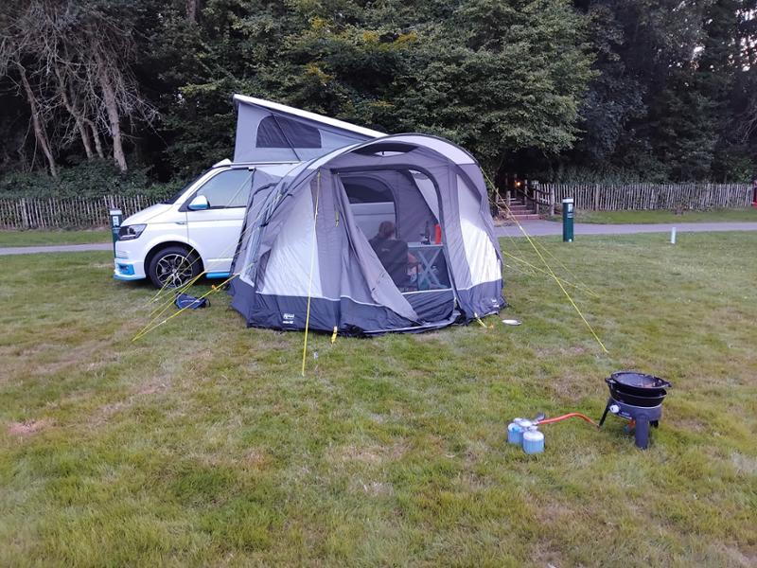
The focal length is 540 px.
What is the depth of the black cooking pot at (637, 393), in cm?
318.0
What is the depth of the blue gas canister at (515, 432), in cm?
335.3
